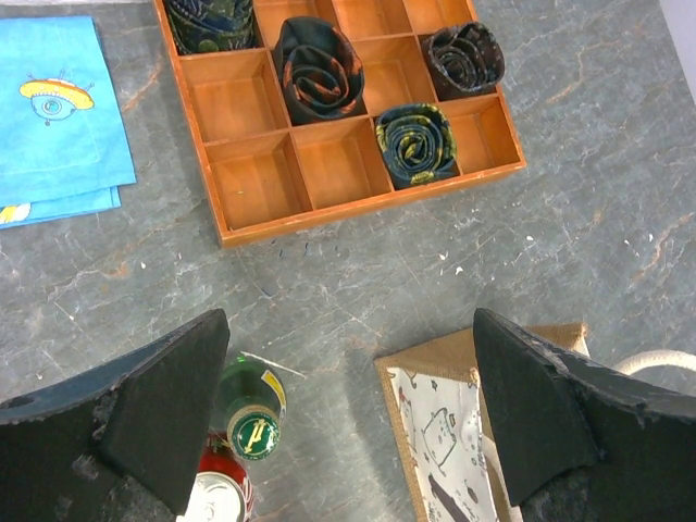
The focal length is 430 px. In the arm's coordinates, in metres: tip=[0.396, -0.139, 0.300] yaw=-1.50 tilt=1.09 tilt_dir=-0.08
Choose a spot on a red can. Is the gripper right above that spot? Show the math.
Red can: at (223, 489)
Where the gripper would land: (268, 333)
Offset right in the image: about -0.037 m
Offset up in the image: about -0.106 m
Image right, in the arm's axes = (cos(yaw), sin(yaw)) = (cos(-1.50), sin(-1.50)) = (0.071, -0.997)
Image up, in the arm's axes = (-sin(yaw), cos(yaw)) = (0.997, 0.071)
Move = offset right * image right + offset up * image up = -0.037 * (0.071, -0.997) + (-0.106) * (0.997, 0.071) = (-0.108, 0.029) m
Goal = tip + move = (0.396, -0.139) + (-0.108, 0.029) = (0.288, -0.110) m
Length of the move = sqrt((-0.108)^2 + 0.029^2) = 0.112 m
Lined up (within 0.02 m)? 0.112 >= 0.02, so no
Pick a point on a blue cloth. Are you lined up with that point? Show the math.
Blue cloth: at (63, 144)
Where the gripper would land: (268, 333)
Offset right in the image: about -0.191 m
Offset up in the image: about 0.168 m
Image right, in the arm's axes = (cos(yaw), sin(yaw)) = (cos(-1.50), sin(-1.50)) = (0.071, -0.997)
Image up, in the arm's axes = (-sin(yaw), cos(yaw)) = (0.997, 0.071)
Move = offset right * image right + offset up * image up = -0.191 * (0.071, -0.997) + 0.168 * (0.997, 0.071) = (0.154, 0.202) m
Goal = tip + move = (0.396, -0.139) + (0.154, 0.202) = (0.550, 0.063) m
Length of the move = sqrt(0.154^2 + 0.202^2) = 0.254 m
Lined up (within 0.02 m)? 0.254 >= 0.02, so no
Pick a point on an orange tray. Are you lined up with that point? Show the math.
Orange tray: at (278, 178)
Where the gripper would land: (268, 333)
Offset right in the image: about 0.004 m
Offset up in the image: about 0.157 m
Image right, in the arm's axes = (cos(yaw), sin(yaw)) = (cos(-1.50), sin(-1.50)) = (0.071, -0.997)
Image up, in the arm's axes = (-sin(yaw), cos(yaw)) = (0.997, 0.071)
Move = offset right * image right + offset up * image up = 0.004 * (0.071, -0.997) + 0.157 * (0.997, 0.071) = (0.157, 0.007) m
Goal = tip + move = (0.396, -0.139) + (0.157, 0.007) = (0.553, -0.132) m
Length of the move = sqrt(0.157^2 + 0.007^2) = 0.157 m
Lined up (within 0.02 m)? 0.157 >= 0.02, so no
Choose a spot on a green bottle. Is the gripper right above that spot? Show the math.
Green bottle: at (250, 401)
Where the gripper would land: (268, 333)
Offset right in the image: about -0.024 m
Offset up in the image: about -0.043 m
Image right, in the arm's axes = (cos(yaw), sin(yaw)) = (cos(-1.50), sin(-1.50)) = (0.071, -0.997)
Image up, in the arm's axes = (-sin(yaw), cos(yaw)) = (0.997, 0.071)
Move = offset right * image right + offset up * image up = -0.024 * (0.071, -0.997) + (-0.043) * (0.997, 0.071) = (-0.045, 0.021) m
Goal = tip + move = (0.396, -0.139) + (-0.045, 0.021) = (0.351, -0.118) m
Length of the move = sqrt((-0.045)^2 + 0.021^2) = 0.050 m
Lined up (within 0.02 m)? 0.050 >= 0.02, so no
